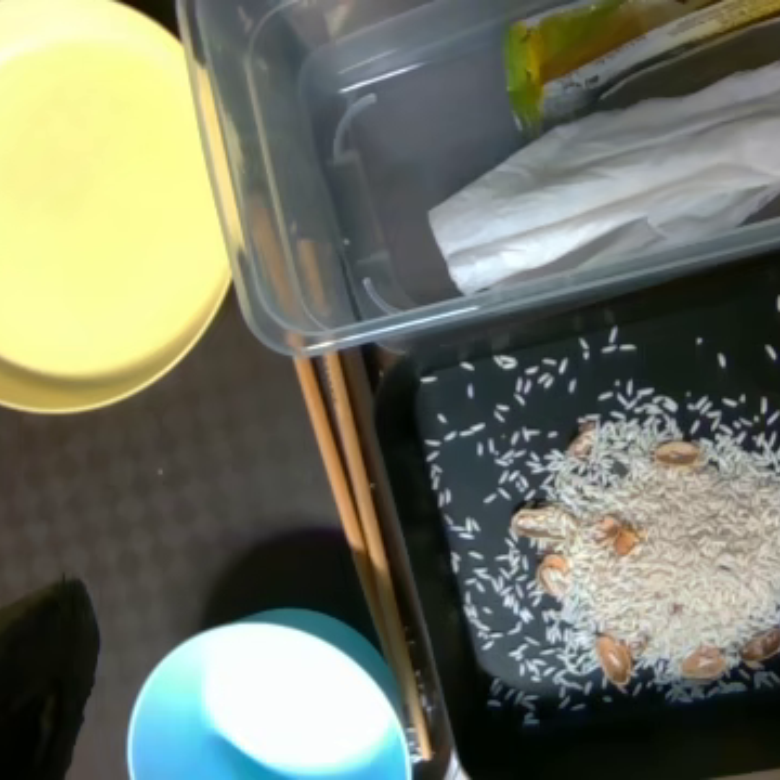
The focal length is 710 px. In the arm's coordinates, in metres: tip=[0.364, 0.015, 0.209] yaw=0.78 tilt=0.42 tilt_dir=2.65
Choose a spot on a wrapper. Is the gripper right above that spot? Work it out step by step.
Wrapper: pixel (657, 40)
Where the gripper would land: (500, 454)
Gap right in the image ≈ 0.059 m
Gap up in the image ≈ 0.163 m
Image right, in the arm's axes = (cos(yaw), sin(yaw)) = (cos(0.78), sin(0.78)) = (0.711, 0.703)
Image up, in the arm's axes = (-sin(yaw), cos(yaw)) = (-0.703, 0.711)
Move = gap right × image right + gap up × image up = 0.059 × (0.711, 0.703) + 0.163 × (-0.703, 0.711) = (-0.073, 0.157) m
Target = tip + move = (0.364, 0.015) + (-0.073, 0.157) = (0.291, 0.172) m
Distance to move = √((-0.073)² + 0.157²) = 0.173 m
Lined up (within 0.02 m)? 0.173 ≥ 0.02, so no
